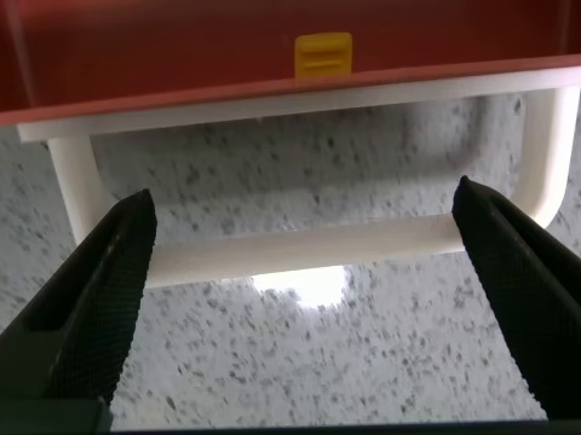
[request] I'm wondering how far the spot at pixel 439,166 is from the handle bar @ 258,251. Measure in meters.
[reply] Around 0.084 meters
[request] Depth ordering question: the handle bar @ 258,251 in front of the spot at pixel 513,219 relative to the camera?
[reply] No
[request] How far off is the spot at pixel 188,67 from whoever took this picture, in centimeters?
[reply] Around 12.7 centimeters
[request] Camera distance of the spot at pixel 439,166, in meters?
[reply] Around 0.159 meters
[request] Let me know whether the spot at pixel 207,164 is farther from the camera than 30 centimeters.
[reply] No
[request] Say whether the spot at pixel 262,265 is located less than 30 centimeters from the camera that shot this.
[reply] Yes
